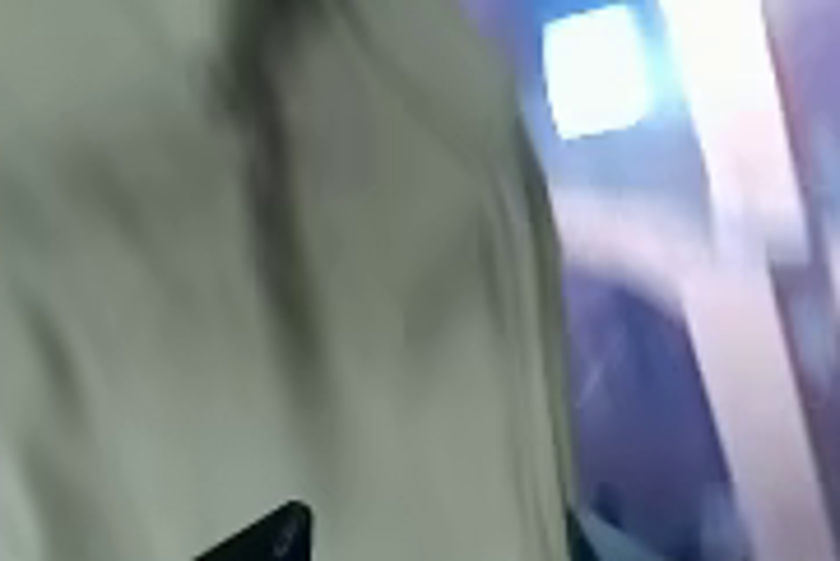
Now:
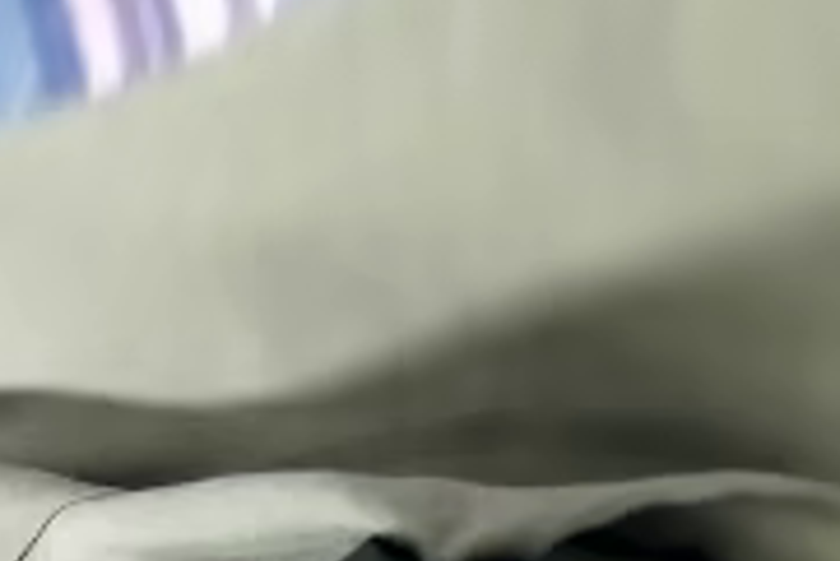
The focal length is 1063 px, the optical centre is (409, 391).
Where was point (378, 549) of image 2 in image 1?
on the gripper
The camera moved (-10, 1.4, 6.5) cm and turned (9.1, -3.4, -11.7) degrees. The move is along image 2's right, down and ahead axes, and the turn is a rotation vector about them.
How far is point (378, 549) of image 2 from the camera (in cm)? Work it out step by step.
Same point in image 1: it moves with the camera, so can't triangulate
Depth: about 14.5 cm
